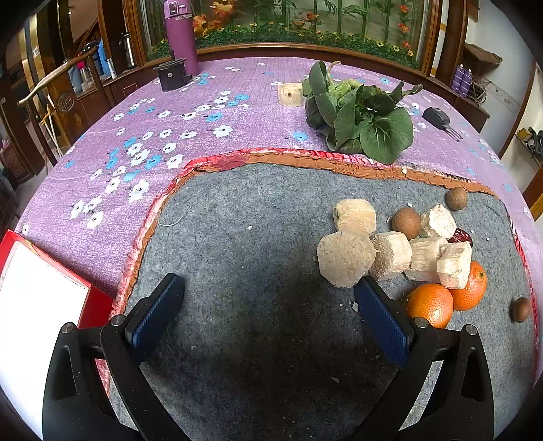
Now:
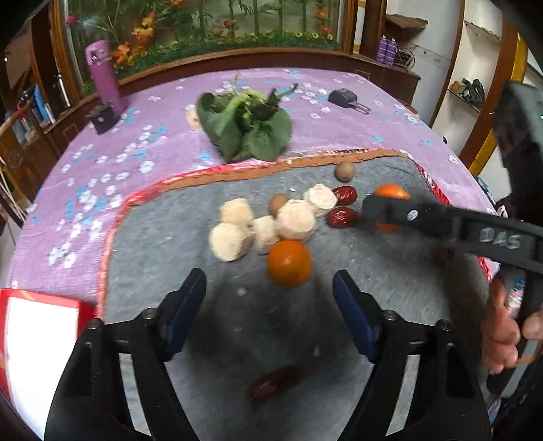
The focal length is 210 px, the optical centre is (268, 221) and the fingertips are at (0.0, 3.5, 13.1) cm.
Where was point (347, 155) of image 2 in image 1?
[455, 181]
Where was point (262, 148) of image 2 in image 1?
[373, 146]
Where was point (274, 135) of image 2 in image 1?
[392, 135]
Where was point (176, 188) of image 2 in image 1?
[267, 163]
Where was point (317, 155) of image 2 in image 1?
[429, 172]
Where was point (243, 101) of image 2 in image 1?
[360, 86]
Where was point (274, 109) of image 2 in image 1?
[394, 105]
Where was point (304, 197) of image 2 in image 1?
[427, 219]
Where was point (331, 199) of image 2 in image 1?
[451, 227]
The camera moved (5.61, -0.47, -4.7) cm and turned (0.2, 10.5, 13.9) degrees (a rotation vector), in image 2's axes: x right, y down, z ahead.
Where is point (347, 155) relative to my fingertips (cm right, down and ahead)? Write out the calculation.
Match in image 1: (455, 181)
Lens distortion: too large to triangulate
Depth ~ 23.5 cm
Right of the camera ~ 9.6 cm
Down from the camera ~ -8.2 cm
From the fingertips = (right, down, depth) - fingertips = (9.6, -8.2, 23.5) - (0.0, 3.5, 13.1) = (9.6, -11.7, 10.4) cm
Between the fingers? no
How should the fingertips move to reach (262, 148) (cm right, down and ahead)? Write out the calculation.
Match in image 1: (373, 146)
Lens distortion: too large to triangulate
Depth ~ 23.0 cm
Right of the camera ~ -0.8 cm
Down from the camera ~ -8.4 cm
From the fingertips = (right, down, depth) - fingertips = (-0.8, -8.4, 23.0) - (0.0, 3.5, 13.1) = (-0.8, -11.9, 9.9) cm
Between the fingers? no
